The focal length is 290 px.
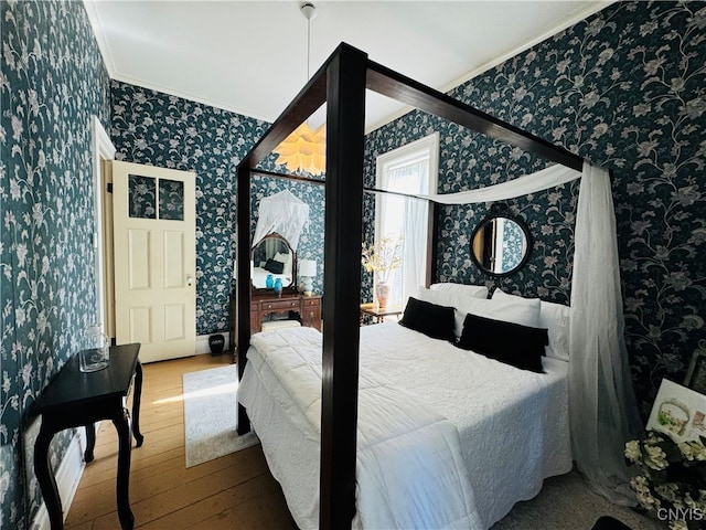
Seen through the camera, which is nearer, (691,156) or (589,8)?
(691,156)

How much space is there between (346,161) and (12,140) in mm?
1338

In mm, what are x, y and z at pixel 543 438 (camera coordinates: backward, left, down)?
(-1623, -1051, 959)

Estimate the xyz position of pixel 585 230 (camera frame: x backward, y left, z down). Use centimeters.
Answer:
(-182, -143, -21)

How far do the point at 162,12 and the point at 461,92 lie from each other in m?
2.63

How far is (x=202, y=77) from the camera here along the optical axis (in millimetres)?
3088

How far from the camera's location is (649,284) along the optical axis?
1.86 m

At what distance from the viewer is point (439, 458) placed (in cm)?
118

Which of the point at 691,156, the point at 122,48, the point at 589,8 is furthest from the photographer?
the point at 122,48

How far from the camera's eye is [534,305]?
6.85 ft

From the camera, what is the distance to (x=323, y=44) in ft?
8.20

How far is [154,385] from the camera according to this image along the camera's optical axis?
2.91m

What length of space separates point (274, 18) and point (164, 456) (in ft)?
10.5

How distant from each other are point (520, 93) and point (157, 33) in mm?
3082

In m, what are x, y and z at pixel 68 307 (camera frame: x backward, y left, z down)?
(-1.75, 1.69, 0.25)

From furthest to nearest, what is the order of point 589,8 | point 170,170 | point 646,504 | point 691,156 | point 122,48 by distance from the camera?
point 170,170 > point 122,48 > point 589,8 > point 691,156 > point 646,504

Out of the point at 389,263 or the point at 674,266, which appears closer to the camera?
the point at 674,266

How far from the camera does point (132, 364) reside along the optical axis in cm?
169

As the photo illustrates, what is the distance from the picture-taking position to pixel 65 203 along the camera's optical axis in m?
1.73

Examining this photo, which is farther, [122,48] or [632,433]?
[122,48]

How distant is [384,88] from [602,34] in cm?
210

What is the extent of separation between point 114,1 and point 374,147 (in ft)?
9.45

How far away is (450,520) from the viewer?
1144 mm
